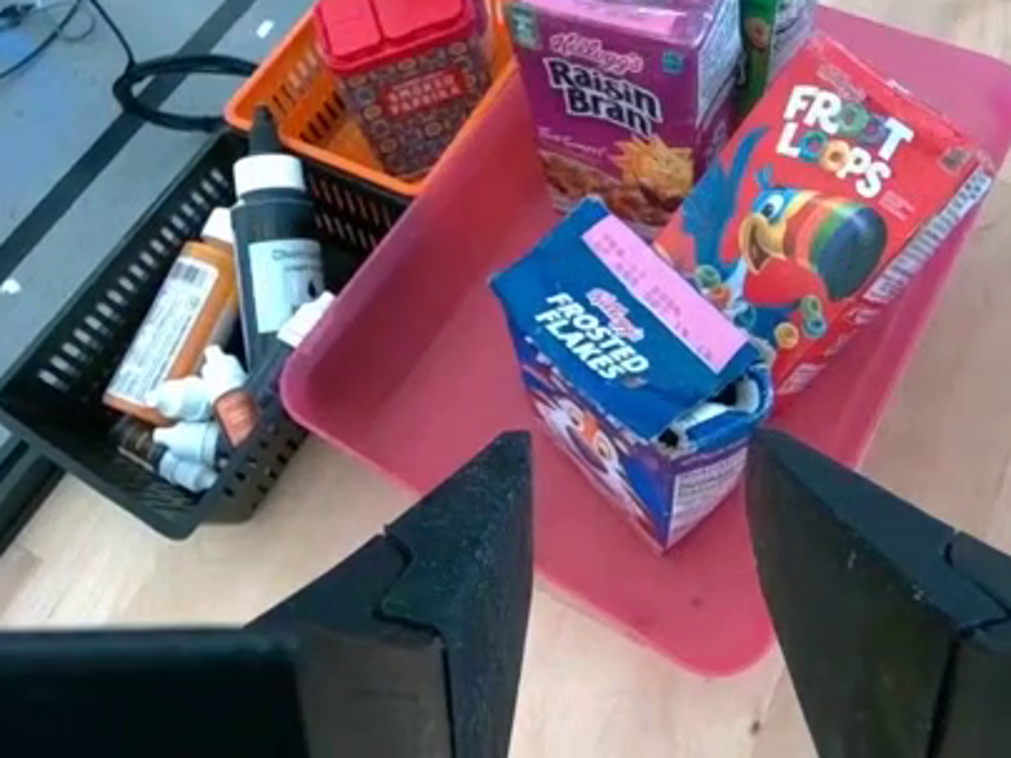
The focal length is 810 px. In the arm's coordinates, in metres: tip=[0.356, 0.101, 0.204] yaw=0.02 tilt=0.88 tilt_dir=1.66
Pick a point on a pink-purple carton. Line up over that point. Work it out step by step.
Pink-purple carton: pixel (629, 68)
Spot straight below the gripper: (645, 638)
Offset right in the image ~ 0.005 m
Offset up in the image ~ 0.172 m
Image right, in the arm's axes = (cos(yaw), sin(yaw)) = (cos(0.02), sin(0.02)) = (1.000, 0.020)
Image up, in the arm's axes = (-sin(yaw), cos(yaw)) = (-0.020, 1.000)
Move = offset right * image right + offset up * image up = 0.005 * (1.000, 0.020) + 0.172 * (-0.020, 1.000) = (0.002, 0.172) m
Target = tip + move = (0.356, 0.101) + (0.002, 0.172) = (0.358, 0.273) m
Length of the move = sqrt(0.002**2 + 0.172**2) = 0.172 m
Lined up before moving (within 0.02 m)? 0.172 >= 0.02, so no
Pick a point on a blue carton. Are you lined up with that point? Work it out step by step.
Blue carton: pixel (641, 368)
Spot straight below the gripper: (645, 638)
Offset right in the image ~ 0.003 m
Offset up in the image ~ 0.057 m
Image right, in the arm's axes = (cos(yaw), sin(yaw)) = (cos(0.02), sin(0.02)) = (1.000, 0.020)
Image up, in the arm's axes = (-sin(yaw), cos(yaw)) = (-0.020, 1.000)
Move = offset right * image right + offset up * image up = 0.003 * (1.000, 0.020) + 0.057 * (-0.020, 1.000) = (0.002, 0.057) m
Target = tip + move = (0.356, 0.101) + (0.002, 0.057) = (0.358, 0.158) m
Length of the move = sqrt(0.002**2 + 0.057**2) = 0.057 m
Lined up (within 0.02 m)? 0.057 >= 0.02, so no
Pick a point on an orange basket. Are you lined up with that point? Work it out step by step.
Orange basket: pixel (309, 106)
Spot straight below the gripper: (645, 638)
Offset right in the image ~ -0.149 m
Offset up in the image ~ 0.250 m
Image right, in the arm's axes = (cos(yaw), sin(yaw)) = (cos(0.02), sin(0.02)) = (1.000, 0.020)
Image up, in the arm's axes = (-sin(yaw), cos(yaw)) = (-0.020, 1.000)
Move = offset right * image right + offset up * image up = -0.149 * (1.000, 0.020) + 0.250 * (-0.020, 1.000) = (-0.154, 0.247) m
Target = tip + move = (0.356, 0.101) + (-0.154, 0.247) = (0.202, 0.348) m
Length of the move = sqrt((-0.154)**2 + 0.247**2) = 0.291 m
Lined up (within 0.02 m)? 0.291 >= 0.02, so no
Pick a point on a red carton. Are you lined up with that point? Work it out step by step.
Red carton: pixel (842, 211)
Spot straight below the gripper: (645, 638)
Offset right in the image ~ 0.074 m
Offset up in the image ~ 0.129 m
Image right, in the arm's axes = (cos(yaw), sin(yaw)) = (cos(0.02), sin(0.02)) = (1.000, 0.020)
Image up, in the arm's axes = (-sin(yaw), cos(yaw)) = (-0.020, 1.000)
Move = offset right * image right + offset up * image up = 0.074 * (1.000, 0.020) + 0.129 * (-0.020, 1.000) = (0.071, 0.130) m
Target = tip + move = (0.356, 0.101) + (0.071, 0.130) = (0.427, 0.231) m
Length of the move = sqrt(0.071**2 + 0.130**2) = 0.148 m
Lined up (within 0.02 m)? 0.148 >= 0.02, so no
